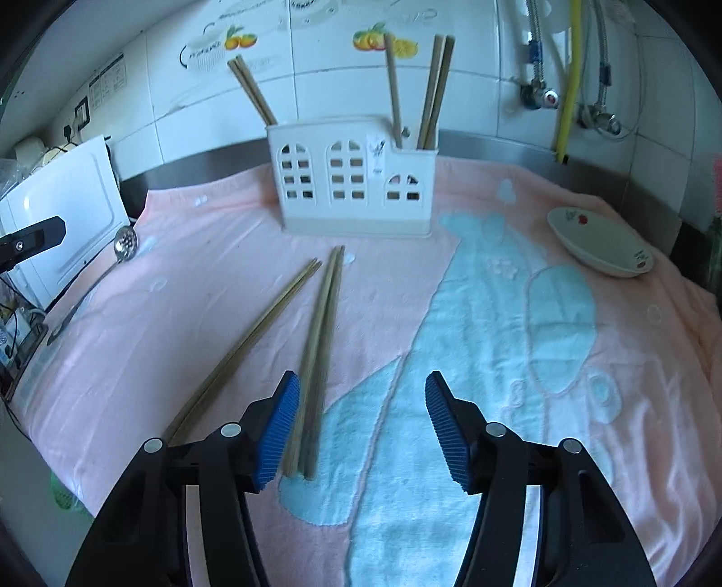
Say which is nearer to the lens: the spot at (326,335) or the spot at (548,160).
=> the spot at (326,335)
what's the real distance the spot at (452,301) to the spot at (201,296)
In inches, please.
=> 9.8 inches
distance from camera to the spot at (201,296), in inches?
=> 10.1 inches
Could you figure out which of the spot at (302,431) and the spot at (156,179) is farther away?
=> the spot at (156,179)
